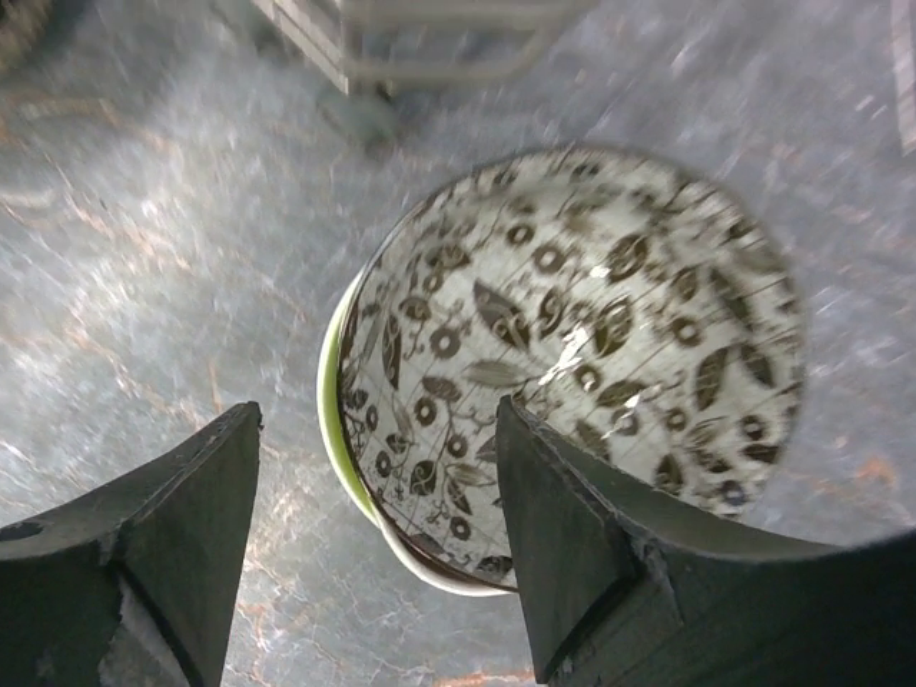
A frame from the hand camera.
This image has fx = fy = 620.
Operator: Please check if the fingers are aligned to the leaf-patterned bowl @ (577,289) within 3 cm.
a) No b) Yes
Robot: a
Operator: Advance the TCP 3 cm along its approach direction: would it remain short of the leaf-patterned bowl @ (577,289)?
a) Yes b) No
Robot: a
